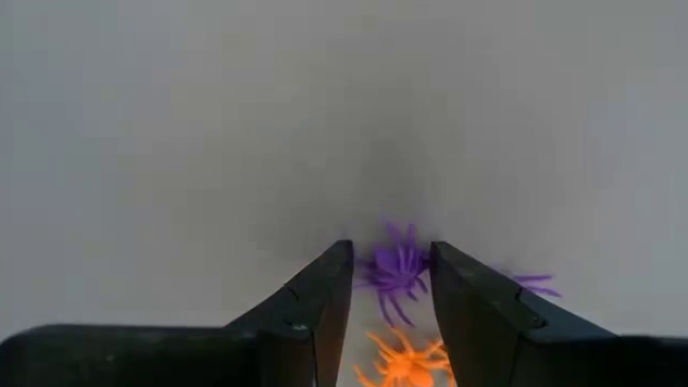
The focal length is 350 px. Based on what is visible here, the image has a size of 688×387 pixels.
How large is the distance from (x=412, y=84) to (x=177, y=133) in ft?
0.229

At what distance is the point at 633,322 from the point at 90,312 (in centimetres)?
19.3

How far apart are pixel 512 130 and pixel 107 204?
12.6cm

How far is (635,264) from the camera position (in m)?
0.122

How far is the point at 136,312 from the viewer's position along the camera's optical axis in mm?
117

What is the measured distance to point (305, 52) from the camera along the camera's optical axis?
9.9 cm

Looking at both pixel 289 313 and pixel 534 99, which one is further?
pixel 534 99

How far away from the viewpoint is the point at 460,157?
10.9 centimetres

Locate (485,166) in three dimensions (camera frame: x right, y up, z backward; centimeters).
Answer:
(4.4, 0.8, -11.0)

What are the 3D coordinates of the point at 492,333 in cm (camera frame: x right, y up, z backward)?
(2.8, -2.6, -6.4)

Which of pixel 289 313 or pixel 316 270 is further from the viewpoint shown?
pixel 316 270

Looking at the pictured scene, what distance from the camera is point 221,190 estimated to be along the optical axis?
108mm

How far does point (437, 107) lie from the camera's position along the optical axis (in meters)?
0.104

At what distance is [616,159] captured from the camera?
0.111m

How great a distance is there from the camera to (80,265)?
11.2 cm

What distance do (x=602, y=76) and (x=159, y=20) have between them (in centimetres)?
12.8

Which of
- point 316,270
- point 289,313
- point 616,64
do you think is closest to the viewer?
point 289,313
